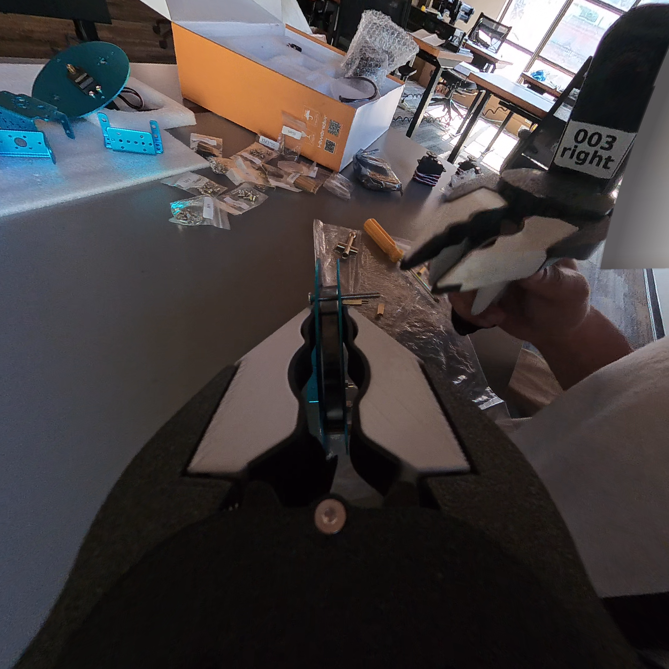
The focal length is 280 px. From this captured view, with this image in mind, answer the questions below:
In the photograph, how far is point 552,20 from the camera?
13.120 ft

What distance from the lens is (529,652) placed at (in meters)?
0.04

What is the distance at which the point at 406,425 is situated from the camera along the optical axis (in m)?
0.07

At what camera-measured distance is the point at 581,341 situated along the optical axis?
249 mm

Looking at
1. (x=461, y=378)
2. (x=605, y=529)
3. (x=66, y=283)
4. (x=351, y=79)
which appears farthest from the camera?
(x=351, y=79)

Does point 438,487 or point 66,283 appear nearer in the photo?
point 438,487

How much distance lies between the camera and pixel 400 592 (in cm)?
4.3

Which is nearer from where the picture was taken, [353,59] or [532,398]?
[532,398]

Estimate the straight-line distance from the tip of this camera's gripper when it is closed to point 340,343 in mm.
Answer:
33

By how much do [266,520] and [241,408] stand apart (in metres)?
0.03

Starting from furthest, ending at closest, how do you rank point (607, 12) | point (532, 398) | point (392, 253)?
point (607, 12), point (532, 398), point (392, 253)

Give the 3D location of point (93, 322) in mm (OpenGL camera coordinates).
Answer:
(-179, 9, -209)

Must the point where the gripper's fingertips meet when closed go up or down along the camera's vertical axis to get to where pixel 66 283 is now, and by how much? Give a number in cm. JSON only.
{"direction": "up", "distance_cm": 2.6}

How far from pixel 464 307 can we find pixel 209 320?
0.22 m

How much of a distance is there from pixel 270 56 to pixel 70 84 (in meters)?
0.38

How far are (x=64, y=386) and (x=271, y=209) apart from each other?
0.888ft

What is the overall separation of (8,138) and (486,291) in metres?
0.44

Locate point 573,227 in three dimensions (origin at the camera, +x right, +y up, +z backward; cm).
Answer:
(14.1, 6.4, -16.6)

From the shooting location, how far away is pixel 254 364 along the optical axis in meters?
0.09

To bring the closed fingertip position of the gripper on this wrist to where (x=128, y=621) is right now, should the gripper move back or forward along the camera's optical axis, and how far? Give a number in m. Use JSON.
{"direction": "back", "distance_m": 0.113}

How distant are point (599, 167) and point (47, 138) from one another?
18.78 inches

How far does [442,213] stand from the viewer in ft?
0.57

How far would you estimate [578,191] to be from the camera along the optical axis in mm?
191

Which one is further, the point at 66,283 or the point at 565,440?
the point at 66,283

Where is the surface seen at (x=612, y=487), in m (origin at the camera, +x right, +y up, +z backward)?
(0.153, -0.085, -0.155)

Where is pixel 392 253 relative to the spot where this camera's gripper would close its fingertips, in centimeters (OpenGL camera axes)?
(7.3, 8.7, -20.0)

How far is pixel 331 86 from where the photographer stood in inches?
19.67
